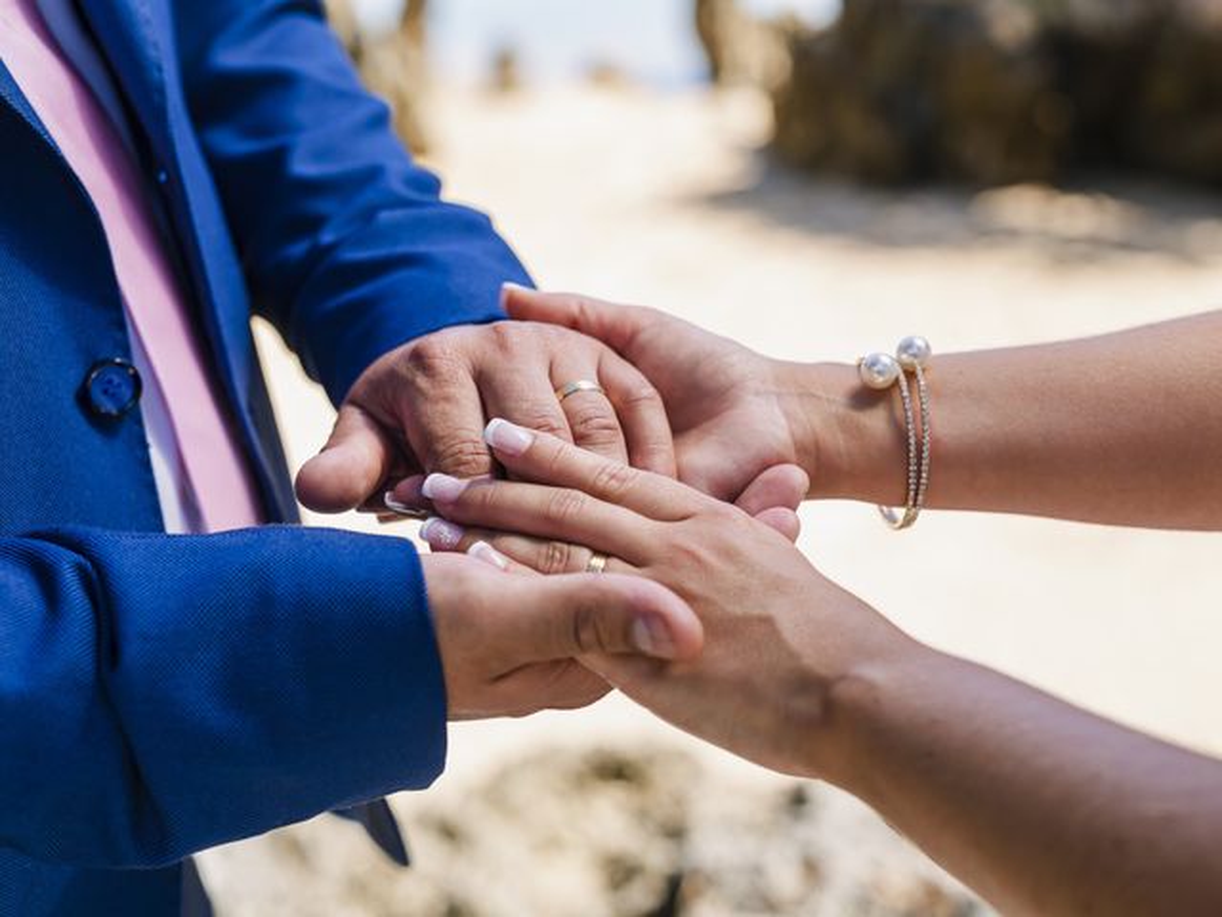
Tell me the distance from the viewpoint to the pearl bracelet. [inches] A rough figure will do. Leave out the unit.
30

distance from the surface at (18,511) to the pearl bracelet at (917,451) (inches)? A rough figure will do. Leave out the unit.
12

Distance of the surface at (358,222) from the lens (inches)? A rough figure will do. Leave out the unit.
29

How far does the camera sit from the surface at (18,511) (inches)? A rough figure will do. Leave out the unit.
24

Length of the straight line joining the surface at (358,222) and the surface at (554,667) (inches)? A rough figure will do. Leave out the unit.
8

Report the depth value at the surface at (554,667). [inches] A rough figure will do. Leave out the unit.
24

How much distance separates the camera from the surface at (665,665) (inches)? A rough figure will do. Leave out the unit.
24

